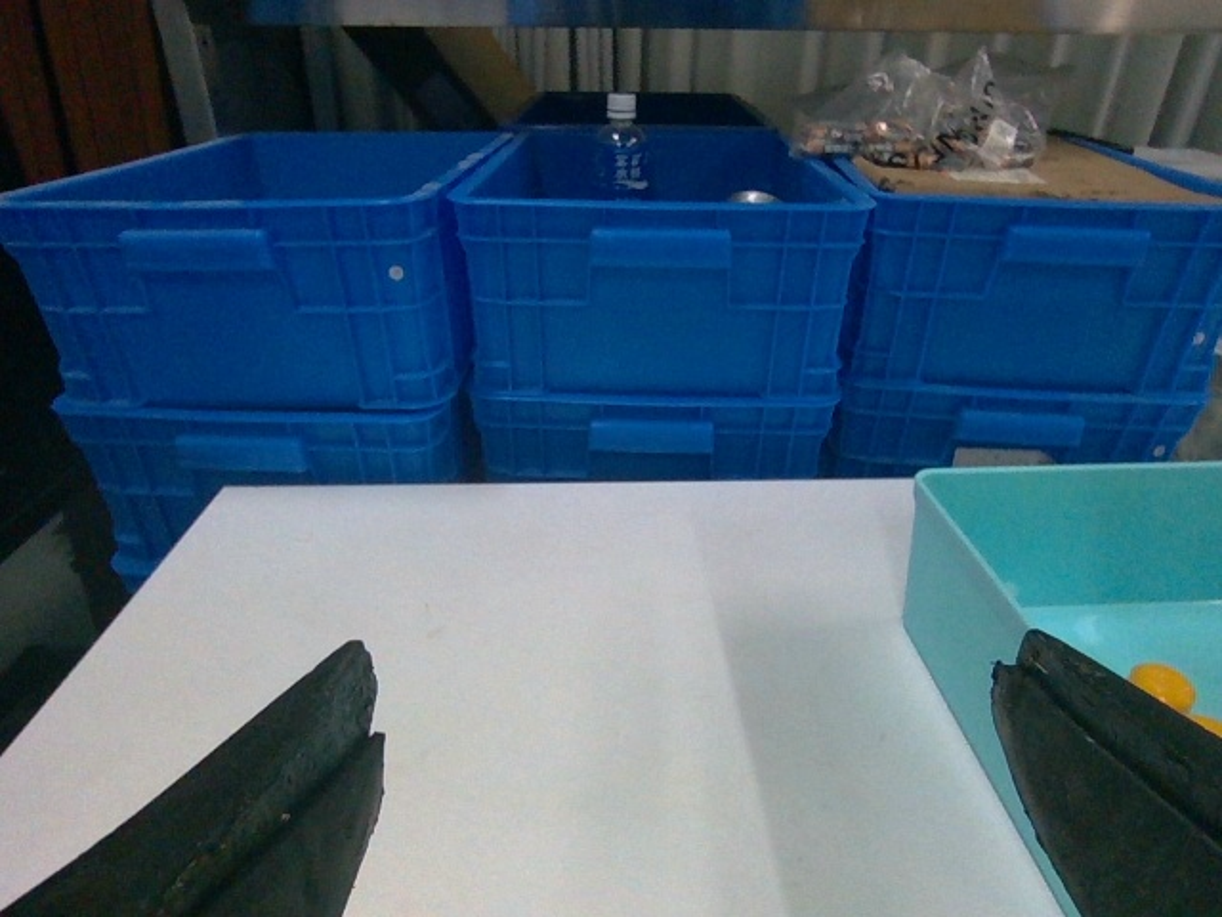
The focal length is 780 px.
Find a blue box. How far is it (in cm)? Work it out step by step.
Position in the image: (986, 291)
Endpoints: (1021, 387), (1032, 200)
Span in the image = √((1032 − 1021)² + (387 − 200)²) = 187 px
Actual span ≈ 15.4 cm
Distance = focal length × actual span / span in the image = 780 × 15.4 / 187 = 64.2 cm
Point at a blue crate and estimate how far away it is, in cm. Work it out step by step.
Position in the image: (684, 295)
Endpoints: (468, 262), (852, 262)
Span in the image = 852 − 468 = 384 px
Actual span ≈ 28.6 cm
Distance = focal length × actual span / span in the image = 780 × 28.6 / 384 = 58.1 cm
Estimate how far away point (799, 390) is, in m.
0.627
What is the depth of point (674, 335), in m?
0.602
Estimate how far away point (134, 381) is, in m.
0.588
